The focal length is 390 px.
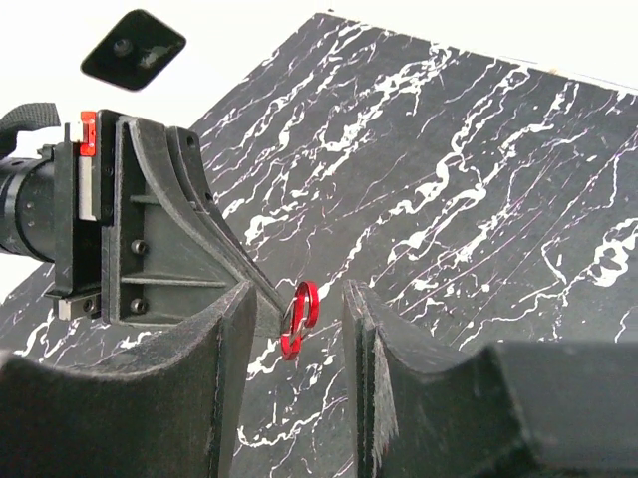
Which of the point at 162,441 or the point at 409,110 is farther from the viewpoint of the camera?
the point at 409,110

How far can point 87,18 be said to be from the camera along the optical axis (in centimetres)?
17.6

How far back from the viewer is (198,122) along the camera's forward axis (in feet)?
2.037

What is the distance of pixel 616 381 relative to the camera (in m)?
0.033

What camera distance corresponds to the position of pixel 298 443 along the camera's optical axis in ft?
1.077

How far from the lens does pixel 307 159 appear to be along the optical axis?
19.41 inches

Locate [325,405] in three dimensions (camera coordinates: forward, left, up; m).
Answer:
(0.337, -0.005, -0.141)

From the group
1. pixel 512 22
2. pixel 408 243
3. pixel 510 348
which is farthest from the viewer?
pixel 512 22

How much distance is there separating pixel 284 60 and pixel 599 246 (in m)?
0.512

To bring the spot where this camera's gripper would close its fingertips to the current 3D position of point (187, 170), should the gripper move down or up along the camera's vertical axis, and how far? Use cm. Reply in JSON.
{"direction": "up", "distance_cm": 5.4}

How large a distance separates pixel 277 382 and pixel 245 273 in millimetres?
207

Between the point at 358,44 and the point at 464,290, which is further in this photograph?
the point at 358,44

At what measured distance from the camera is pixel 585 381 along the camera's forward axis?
3.3 cm

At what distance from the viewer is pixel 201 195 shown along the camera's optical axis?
0.205m

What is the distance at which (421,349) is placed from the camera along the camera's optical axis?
0.079m

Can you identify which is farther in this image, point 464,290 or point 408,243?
point 408,243

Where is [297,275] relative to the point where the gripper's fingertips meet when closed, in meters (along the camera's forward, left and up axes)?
(0.263, 0.015, -0.017)

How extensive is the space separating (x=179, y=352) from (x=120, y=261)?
12.3 centimetres

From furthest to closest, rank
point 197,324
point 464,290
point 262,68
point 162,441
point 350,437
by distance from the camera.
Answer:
point 262,68 → point 464,290 → point 350,437 → point 197,324 → point 162,441

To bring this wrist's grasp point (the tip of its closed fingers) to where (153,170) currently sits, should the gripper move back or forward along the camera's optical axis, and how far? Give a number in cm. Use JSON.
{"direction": "forward", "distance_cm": 2.7}

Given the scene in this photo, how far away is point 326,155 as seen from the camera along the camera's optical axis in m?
0.486

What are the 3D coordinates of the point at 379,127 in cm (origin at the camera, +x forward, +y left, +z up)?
(47.9, -7.3, 14.0)

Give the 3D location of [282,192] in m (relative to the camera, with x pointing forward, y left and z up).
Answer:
(0.480, 0.045, 0.061)

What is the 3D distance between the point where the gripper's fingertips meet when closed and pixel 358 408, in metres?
0.052

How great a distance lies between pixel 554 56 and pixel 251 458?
1.713ft

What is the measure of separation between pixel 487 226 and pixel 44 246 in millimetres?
344

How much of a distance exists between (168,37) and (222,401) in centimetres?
17.9
